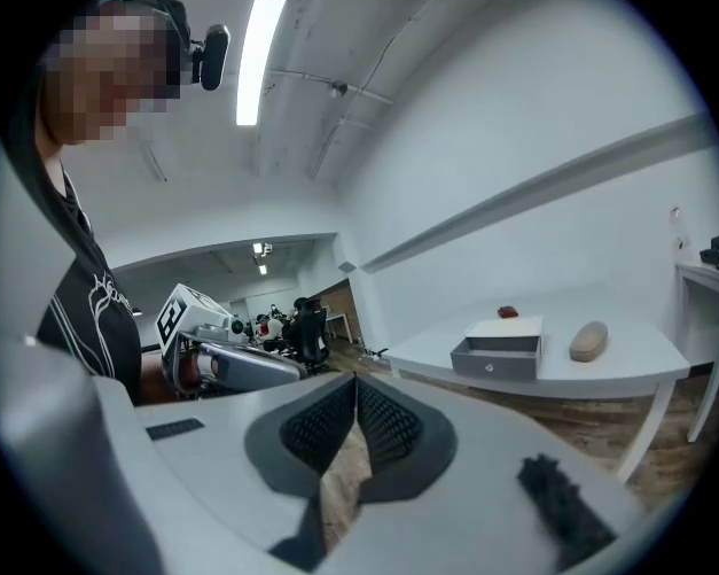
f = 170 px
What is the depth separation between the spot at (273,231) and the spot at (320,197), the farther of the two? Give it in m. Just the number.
0.42
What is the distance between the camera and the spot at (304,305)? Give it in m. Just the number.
1.98
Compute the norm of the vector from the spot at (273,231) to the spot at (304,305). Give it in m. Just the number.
1.04
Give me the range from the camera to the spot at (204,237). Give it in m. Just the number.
1.57
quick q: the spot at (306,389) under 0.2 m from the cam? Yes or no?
yes
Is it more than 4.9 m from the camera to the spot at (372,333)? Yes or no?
no
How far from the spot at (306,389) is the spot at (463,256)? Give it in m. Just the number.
1.59
